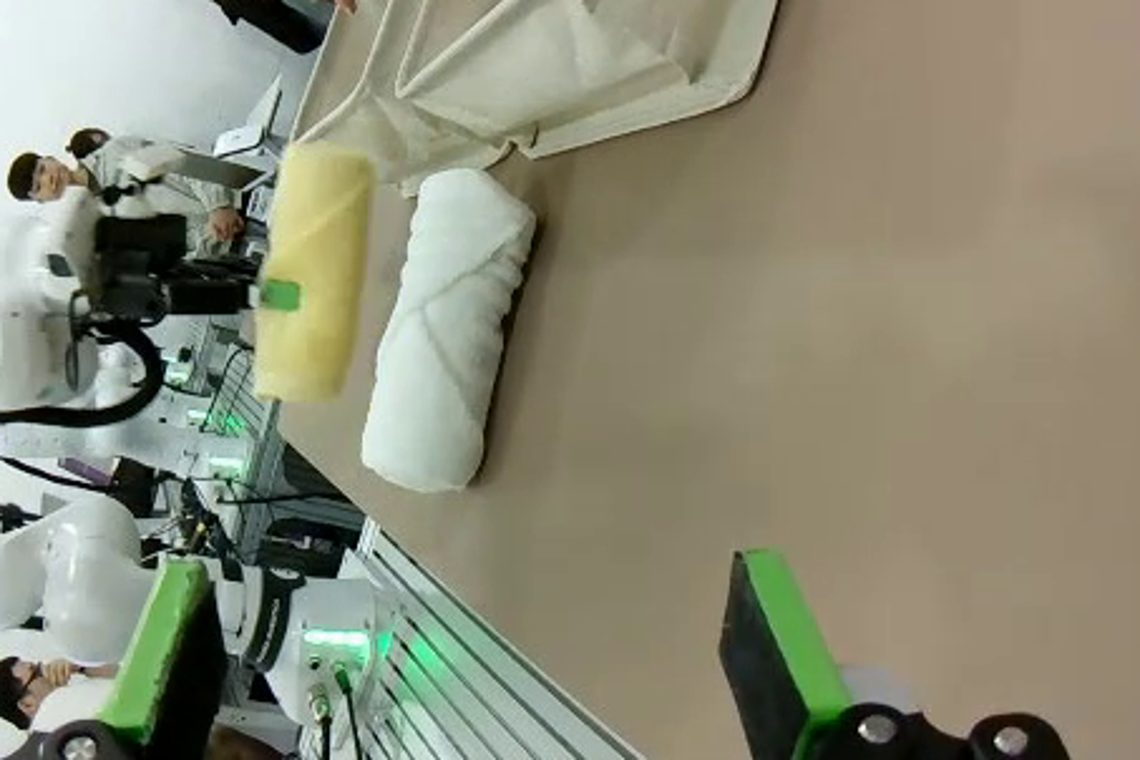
[request] Find the depth of the yellow towel at [310, 273]. In millimetres, please. Number only.
[reply] 728
[request] Could a parallel gripper set to 40mm close around the white towel at [454, 335]?
[reply] No.
[request] how far away is the white towel at [454, 335] from the camera in this shot
In millimetres, please. Number only.
[reply] 592
[request] Along its longest axis, how long is the white towel at [454, 335]? In millimetres, please. Number only.
[reply] 217
